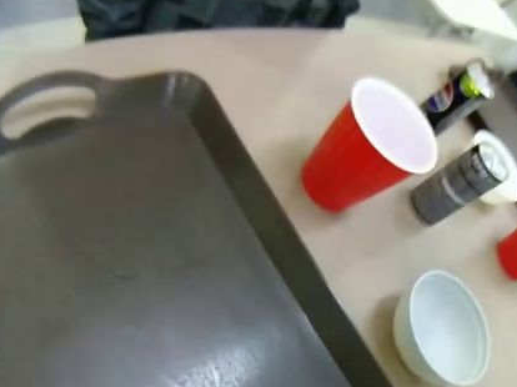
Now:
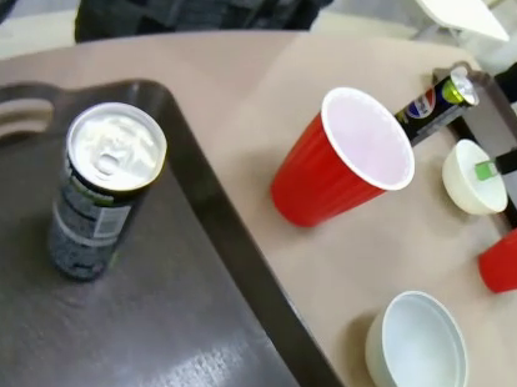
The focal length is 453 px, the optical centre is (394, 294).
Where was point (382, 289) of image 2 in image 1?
[407, 271]
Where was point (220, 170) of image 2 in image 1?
[256, 155]
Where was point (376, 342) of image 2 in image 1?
[404, 320]
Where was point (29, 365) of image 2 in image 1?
[75, 331]
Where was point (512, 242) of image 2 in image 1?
out of view
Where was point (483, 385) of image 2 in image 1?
[504, 366]
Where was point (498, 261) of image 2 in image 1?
[516, 248]
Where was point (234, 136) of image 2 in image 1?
[266, 125]
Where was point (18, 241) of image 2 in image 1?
[64, 216]
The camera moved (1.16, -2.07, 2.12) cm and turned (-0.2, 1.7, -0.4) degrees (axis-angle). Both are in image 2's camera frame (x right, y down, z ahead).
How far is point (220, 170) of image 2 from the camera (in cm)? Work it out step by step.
In image 1: (256, 155)
Lens distortion: too large to triangulate
Estimated depth: about 35.7 cm
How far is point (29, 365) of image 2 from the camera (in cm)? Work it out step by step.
In image 1: (75, 331)
Lens distortion: too large to triangulate
Estimated depth: about 20.2 cm
